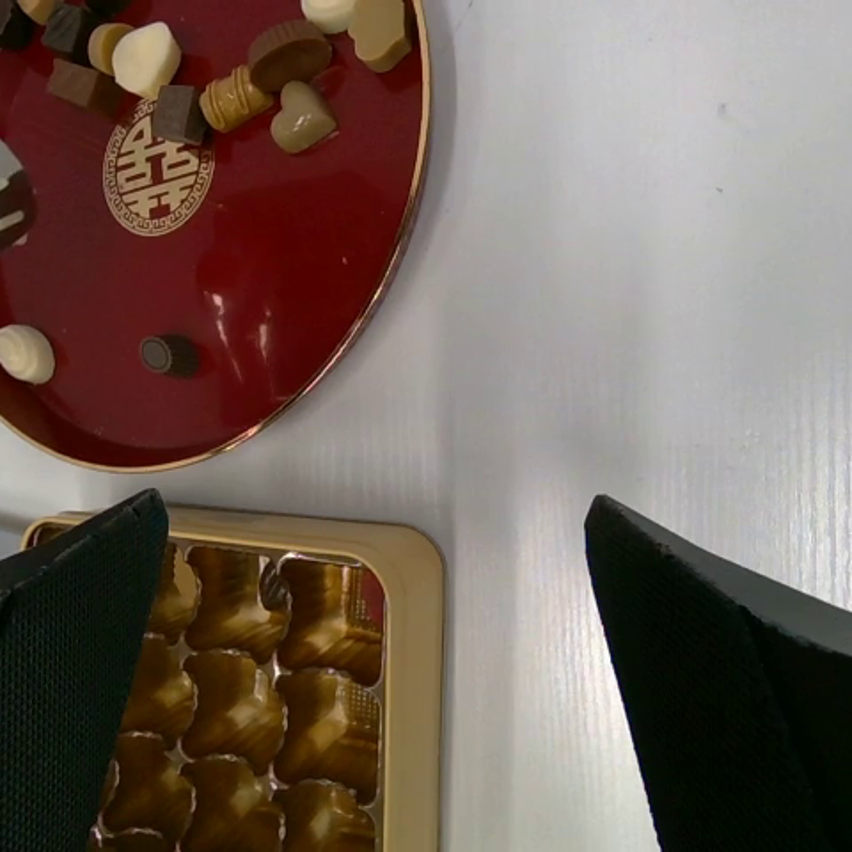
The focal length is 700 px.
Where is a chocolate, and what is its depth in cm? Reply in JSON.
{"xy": [290, 52], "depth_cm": 29.3}
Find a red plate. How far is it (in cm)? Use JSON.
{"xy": [274, 270], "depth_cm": 31.5}
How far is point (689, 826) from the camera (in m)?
0.097
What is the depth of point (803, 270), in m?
0.236
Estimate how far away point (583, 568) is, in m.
0.267
